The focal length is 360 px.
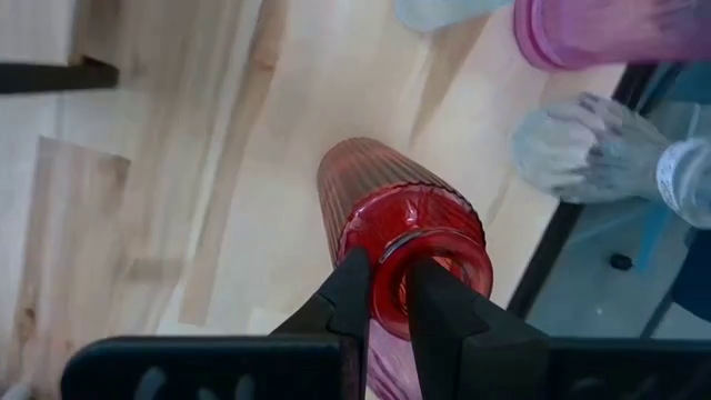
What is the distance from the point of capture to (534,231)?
260 millimetres

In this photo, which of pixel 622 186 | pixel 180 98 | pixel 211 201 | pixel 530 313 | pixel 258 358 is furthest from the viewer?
pixel 530 313

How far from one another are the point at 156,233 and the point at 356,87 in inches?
5.77

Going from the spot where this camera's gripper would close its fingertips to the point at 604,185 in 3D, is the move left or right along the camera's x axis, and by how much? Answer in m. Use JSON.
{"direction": "right", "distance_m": 0.111}

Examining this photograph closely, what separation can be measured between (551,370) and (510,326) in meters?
0.023

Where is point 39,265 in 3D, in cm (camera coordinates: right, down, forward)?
(-18.4, 3.6, 20.6)

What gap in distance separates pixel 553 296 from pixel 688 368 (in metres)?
0.310

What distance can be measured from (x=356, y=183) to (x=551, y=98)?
6.75 inches

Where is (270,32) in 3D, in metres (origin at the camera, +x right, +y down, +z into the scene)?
(-0.046, -0.090, 0.190)

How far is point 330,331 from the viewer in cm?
6.0

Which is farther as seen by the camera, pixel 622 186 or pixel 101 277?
pixel 101 277

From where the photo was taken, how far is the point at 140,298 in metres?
0.224

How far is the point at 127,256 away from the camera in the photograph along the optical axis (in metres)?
0.214

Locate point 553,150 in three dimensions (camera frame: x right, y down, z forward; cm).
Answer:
(10.4, -2.8, 18.9)

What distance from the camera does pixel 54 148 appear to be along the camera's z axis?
18.9 centimetres

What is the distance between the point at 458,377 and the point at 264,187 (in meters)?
0.173

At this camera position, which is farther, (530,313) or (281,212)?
(530,313)

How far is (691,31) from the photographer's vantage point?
0.134 m

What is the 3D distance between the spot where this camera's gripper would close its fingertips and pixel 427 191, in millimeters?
25

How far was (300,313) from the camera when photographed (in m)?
0.066

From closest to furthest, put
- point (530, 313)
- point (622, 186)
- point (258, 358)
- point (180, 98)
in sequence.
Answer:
point (258, 358) < point (622, 186) < point (180, 98) < point (530, 313)

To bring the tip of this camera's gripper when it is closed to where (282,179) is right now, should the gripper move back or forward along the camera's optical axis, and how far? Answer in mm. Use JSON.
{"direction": "forward", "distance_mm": 106}

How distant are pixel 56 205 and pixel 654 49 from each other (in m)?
0.304

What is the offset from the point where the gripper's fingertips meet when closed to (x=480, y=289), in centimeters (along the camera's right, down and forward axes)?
(2.5, 0.6, -0.5)

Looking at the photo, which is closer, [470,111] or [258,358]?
[258,358]

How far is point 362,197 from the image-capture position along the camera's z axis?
0.114 meters

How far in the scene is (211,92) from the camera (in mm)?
194
